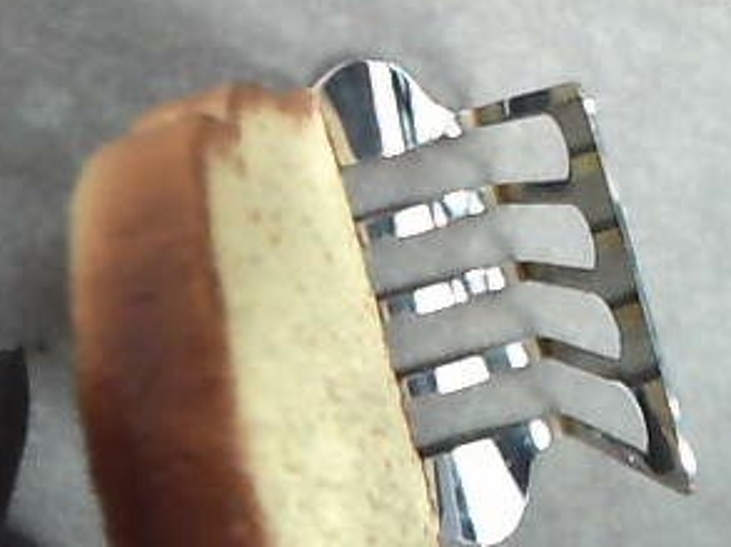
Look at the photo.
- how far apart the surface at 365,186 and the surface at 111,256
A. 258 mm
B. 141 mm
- B. 141 mm
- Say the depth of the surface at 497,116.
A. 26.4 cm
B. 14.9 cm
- A. 26.4 cm
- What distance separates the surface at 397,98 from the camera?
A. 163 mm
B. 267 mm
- B. 267 mm
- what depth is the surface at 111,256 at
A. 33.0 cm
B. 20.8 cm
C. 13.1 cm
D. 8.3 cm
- C. 13.1 cm
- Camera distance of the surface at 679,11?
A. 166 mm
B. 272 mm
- B. 272 mm
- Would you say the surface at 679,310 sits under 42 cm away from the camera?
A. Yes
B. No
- A. Yes
